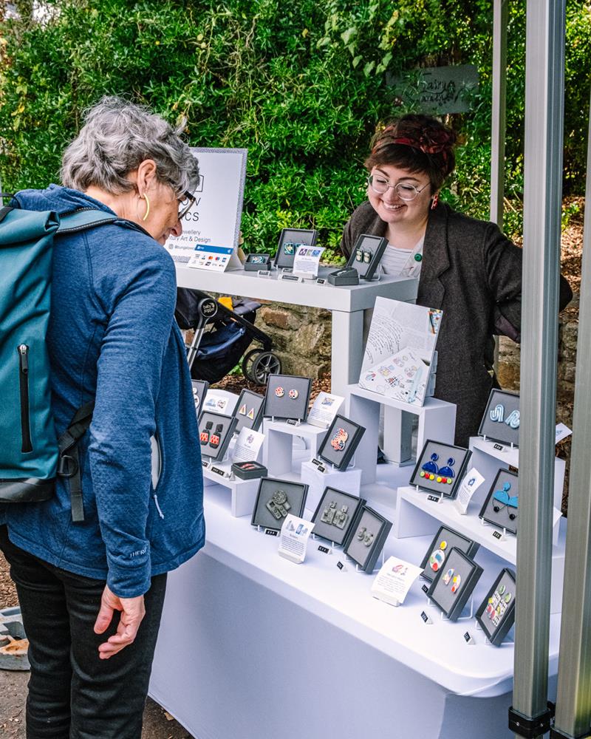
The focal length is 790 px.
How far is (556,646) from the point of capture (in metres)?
1.47

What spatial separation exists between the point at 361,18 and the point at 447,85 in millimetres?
930

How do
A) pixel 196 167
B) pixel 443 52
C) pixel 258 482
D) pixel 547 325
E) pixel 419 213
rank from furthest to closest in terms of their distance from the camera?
pixel 443 52 → pixel 419 213 → pixel 258 482 → pixel 196 167 → pixel 547 325

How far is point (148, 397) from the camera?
1.31 m

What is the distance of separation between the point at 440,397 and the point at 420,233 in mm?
541

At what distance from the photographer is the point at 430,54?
221 inches

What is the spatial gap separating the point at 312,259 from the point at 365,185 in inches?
164

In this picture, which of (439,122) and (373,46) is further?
(373,46)

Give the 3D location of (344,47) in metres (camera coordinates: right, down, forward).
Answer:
(0.36, -2.36, 5.81)

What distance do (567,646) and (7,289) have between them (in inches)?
41.8

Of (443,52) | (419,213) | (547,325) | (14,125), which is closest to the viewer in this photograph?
(547,325)

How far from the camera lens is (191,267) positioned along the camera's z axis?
2.38m

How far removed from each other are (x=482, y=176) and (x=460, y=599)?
454 centimetres

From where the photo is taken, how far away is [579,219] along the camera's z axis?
18.9 feet

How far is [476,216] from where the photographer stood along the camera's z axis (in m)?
5.59

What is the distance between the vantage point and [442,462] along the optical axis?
1.74 m

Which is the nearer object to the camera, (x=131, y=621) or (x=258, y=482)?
(x=131, y=621)

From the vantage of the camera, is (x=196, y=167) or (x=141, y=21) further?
(x=141, y=21)

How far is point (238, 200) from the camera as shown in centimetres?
242

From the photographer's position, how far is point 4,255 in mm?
1327

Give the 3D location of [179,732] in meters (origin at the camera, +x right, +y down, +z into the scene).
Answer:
(-0.36, 1.12, 2.45)

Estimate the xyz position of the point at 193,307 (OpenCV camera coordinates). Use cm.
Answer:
(-53, -32, 414)

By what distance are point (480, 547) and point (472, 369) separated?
0.88 metres
